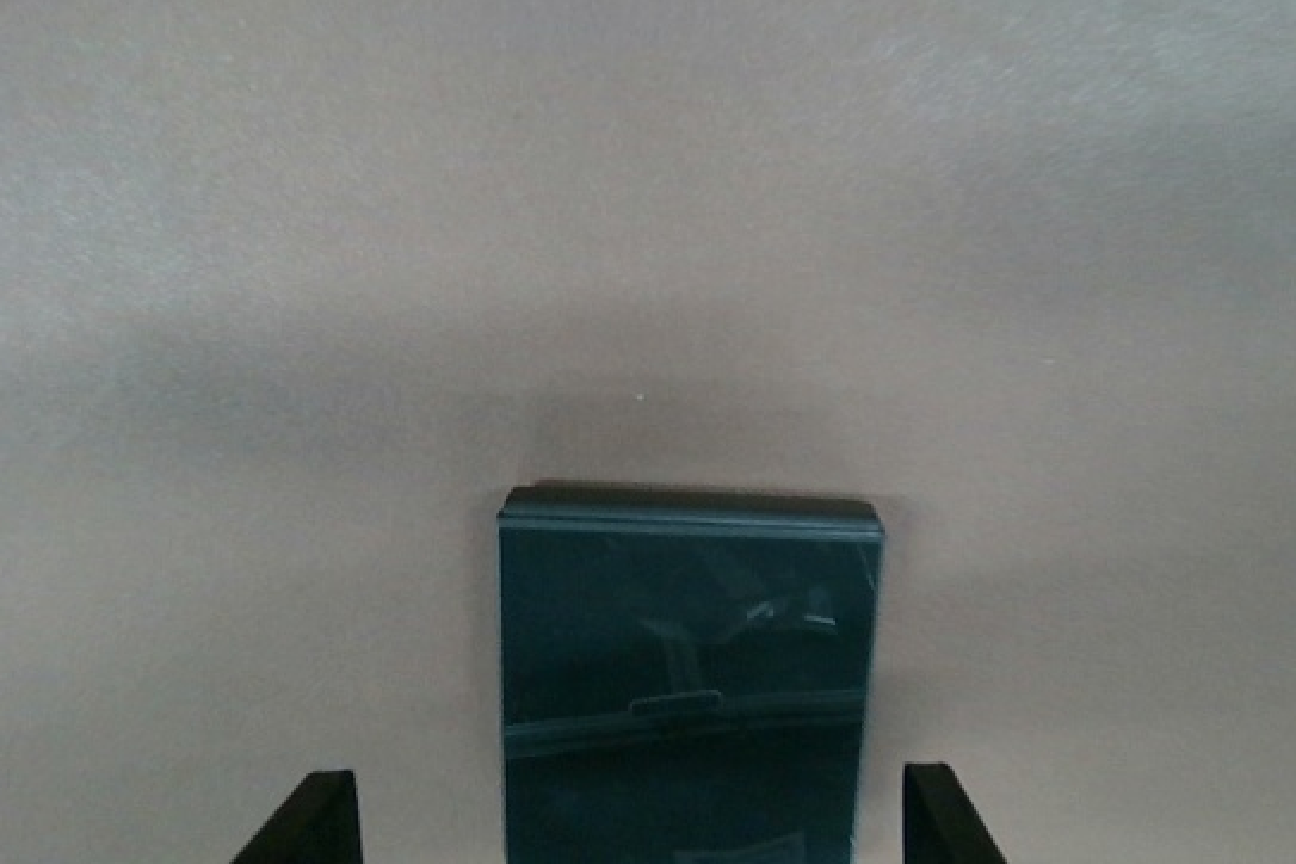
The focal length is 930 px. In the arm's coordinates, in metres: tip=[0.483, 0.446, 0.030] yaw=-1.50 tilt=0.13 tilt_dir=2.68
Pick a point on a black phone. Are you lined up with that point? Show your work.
Black phone: at (688, 695)
Going straight down, the gripper lands at: (641, 739)
Error right in the image ≈ 0.009 m
Error up in the image ≈ 0.009 m
Image right, in the arm's axes = (cos(yaw), sin(yaw)) = (cos(-1.50), sin(-1.50)) = (0.071, -0.997)
Image up, in the arm's axes = (-sin(yaw), cos(yaw)) = (0.997, 0.071)
Move = error right · image right + error up · image up = 0.009 · (0.071, -0.997) + 0.009 · (0.997, 0.071) = (0.010, -0.008) m
Goal = tip + move = (0.483, 0.446) + (0.010, -0.008) = (0.493, 0.438) m
Length of the move = √(0.010² + (-0.008)²) = 0.013 m
Lined up (within 0.02 m)? 0.013 < 0.02, so yes
